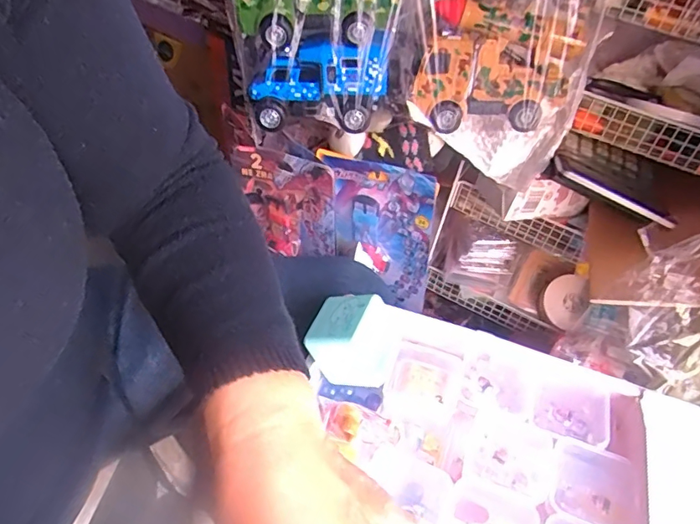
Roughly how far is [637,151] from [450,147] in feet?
0.666

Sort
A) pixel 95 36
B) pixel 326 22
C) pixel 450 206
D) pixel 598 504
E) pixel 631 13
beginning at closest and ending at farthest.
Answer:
pixel 95 36
pixel 598 504
pixel 326 22
pixel 631 13
pixel 450 206

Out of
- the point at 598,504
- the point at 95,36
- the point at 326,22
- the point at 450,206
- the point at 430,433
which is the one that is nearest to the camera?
the point at 95,36

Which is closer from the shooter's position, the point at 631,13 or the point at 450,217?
the point at 631,13

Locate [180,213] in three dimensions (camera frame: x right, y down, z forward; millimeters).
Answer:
(-102, -29, 299)

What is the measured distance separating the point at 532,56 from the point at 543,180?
14.4 cm

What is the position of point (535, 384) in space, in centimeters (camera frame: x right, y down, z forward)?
(14.9, 9.8, 39.6)

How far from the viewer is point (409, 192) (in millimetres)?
565

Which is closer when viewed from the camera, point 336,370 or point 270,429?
point 270,429

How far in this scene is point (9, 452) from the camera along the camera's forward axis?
25.1 cm

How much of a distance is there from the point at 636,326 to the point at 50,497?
53.8 centimetres

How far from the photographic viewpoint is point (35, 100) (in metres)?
0.202

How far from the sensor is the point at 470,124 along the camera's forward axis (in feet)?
1.784

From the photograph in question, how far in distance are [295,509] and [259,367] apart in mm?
66

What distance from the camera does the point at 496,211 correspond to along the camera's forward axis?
2.141 ft

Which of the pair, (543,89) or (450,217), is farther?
(450,217)

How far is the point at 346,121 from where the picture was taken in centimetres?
50.6

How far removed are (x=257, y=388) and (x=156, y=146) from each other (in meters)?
0.151

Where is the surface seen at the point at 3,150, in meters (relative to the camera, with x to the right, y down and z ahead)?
(-0.126, -0.041, 0.181)

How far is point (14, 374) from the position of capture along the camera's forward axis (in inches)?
7.74

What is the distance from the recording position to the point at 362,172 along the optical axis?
57.8 cm

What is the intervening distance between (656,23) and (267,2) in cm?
38.2

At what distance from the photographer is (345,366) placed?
0.376m
